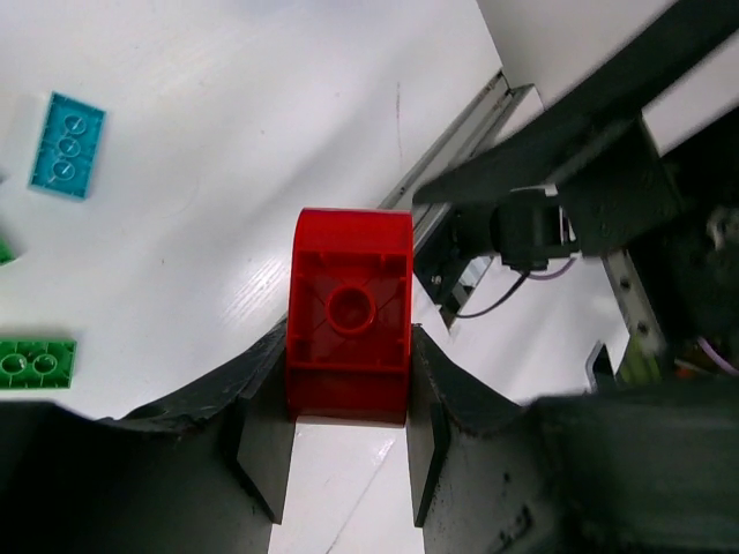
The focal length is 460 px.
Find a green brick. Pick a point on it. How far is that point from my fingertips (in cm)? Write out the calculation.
Where the fingertips would meet: at (351, 331), depth: about 14.9 cm
Green brick: at (31, 364), depth: about 28.7 cm
Ahead = object depth - fingertip depth = 28.7 - 14.9 = 13.8 cm
Right of the fingertips: about -21.0 cm
Down from the fingertips: about 3.6 cm
Straight-line distance = sqrt(ahead^2 + right^2 + down^2) = sqrt(13.8^2 + (-21.0)^2 + 3.6^2) = 25.4 cm
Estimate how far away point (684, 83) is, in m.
0.58
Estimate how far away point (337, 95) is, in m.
0.46
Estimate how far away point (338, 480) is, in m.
0.47
